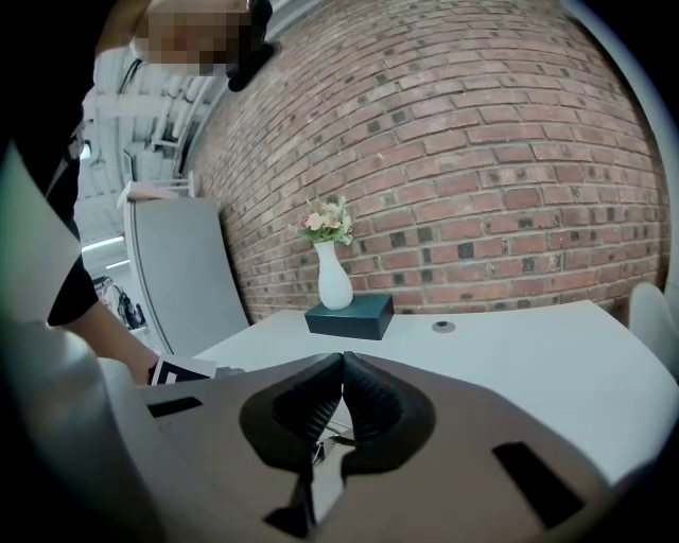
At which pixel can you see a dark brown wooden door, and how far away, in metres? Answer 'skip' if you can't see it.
skip

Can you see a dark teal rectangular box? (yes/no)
Yes

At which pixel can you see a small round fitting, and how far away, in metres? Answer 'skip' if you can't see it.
x=445, y=327, 0.363 metres

